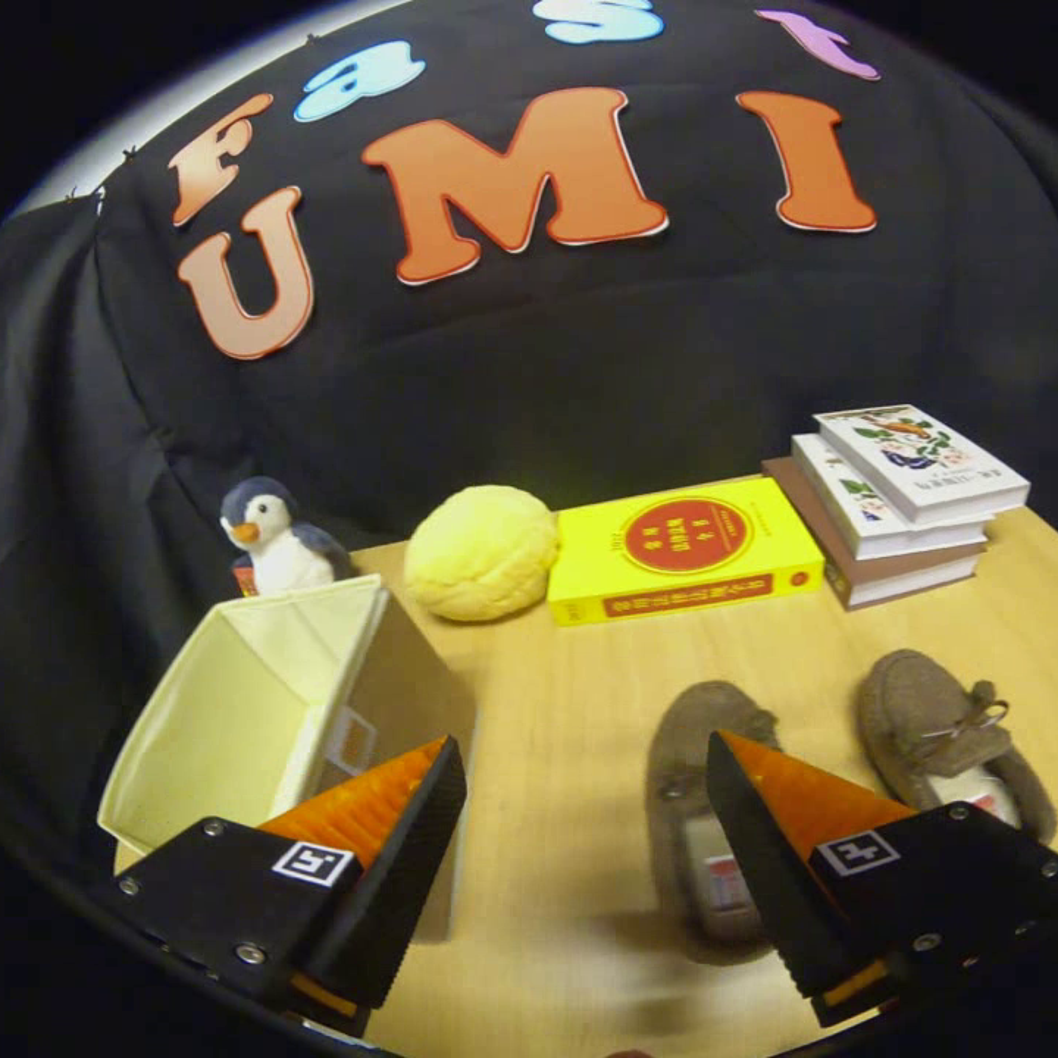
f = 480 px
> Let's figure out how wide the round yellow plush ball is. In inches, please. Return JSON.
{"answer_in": 5.9}
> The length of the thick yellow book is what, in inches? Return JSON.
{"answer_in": 10.6}
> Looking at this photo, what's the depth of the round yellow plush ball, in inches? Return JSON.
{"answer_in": 17.4}
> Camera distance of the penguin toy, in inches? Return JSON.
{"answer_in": 21.2}
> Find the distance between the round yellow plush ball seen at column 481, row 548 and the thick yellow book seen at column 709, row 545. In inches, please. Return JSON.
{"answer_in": 8.8}
